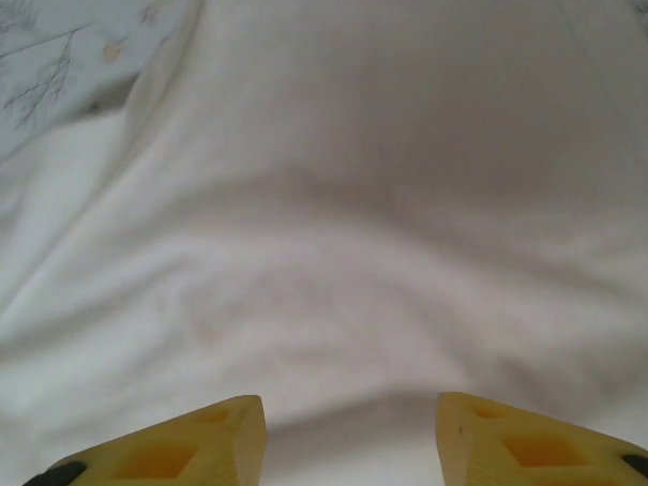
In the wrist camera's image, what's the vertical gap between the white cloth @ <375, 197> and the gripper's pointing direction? up: 21 mm
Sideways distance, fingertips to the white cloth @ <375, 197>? right: 11 mm
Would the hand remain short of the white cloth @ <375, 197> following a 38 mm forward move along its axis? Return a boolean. true
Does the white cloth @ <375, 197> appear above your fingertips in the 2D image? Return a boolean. true
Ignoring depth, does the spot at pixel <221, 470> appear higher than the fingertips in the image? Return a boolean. false
